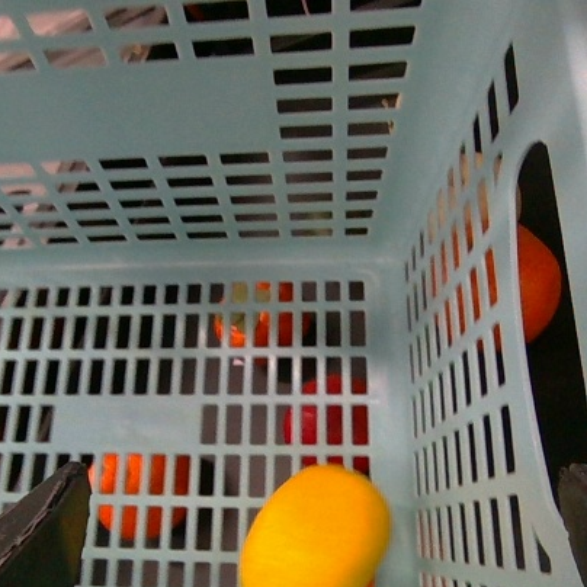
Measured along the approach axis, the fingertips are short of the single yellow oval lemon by 11.1 cm.
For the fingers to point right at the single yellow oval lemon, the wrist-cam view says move down.
